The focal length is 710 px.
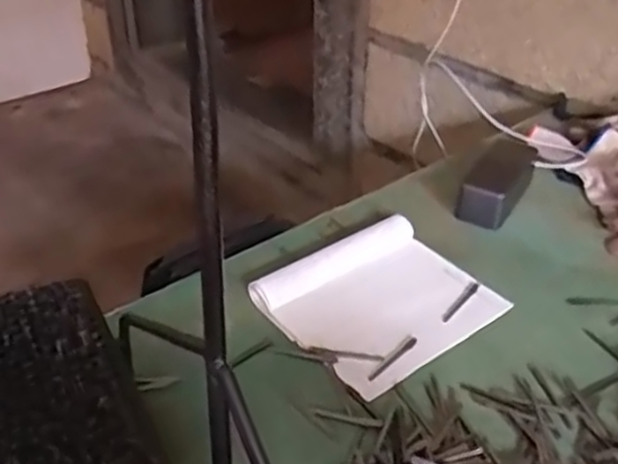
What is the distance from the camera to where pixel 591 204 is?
846 mm

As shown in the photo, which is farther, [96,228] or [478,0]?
[96,228]

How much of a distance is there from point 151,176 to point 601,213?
51.49 inches

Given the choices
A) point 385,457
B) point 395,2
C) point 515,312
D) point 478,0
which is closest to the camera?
point 385,457

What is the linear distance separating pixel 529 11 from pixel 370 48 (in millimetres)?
411

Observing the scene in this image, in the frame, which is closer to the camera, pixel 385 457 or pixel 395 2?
pixel 385 457

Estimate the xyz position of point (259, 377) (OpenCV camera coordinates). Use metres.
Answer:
(-0.043, 0.127, 0.619)

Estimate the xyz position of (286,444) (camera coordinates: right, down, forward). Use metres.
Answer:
(-0.017, 0.167, 0.557)

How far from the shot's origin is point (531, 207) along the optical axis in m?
0.845

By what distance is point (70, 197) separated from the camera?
1.875 metres

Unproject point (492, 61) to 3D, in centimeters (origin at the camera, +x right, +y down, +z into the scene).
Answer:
(30.0, -27.9, 116.4)

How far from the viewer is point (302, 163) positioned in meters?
1.730

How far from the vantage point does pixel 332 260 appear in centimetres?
72.6

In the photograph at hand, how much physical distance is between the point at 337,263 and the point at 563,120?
1.552ft

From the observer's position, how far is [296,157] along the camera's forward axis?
1.735m

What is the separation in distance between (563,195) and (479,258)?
17.2 centimetres

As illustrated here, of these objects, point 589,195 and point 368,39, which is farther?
point 368,39

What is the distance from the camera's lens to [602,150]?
2.862 ft

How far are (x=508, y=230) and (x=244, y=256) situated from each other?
0.300 m

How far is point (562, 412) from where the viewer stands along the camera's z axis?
1.923ft

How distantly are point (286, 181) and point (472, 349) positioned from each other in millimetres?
1161

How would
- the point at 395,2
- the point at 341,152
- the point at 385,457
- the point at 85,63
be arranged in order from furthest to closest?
the point at 85,63 → the point at 341,152 → the point at 395,2 → the point at 385,457

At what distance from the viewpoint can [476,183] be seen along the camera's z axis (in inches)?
31.82
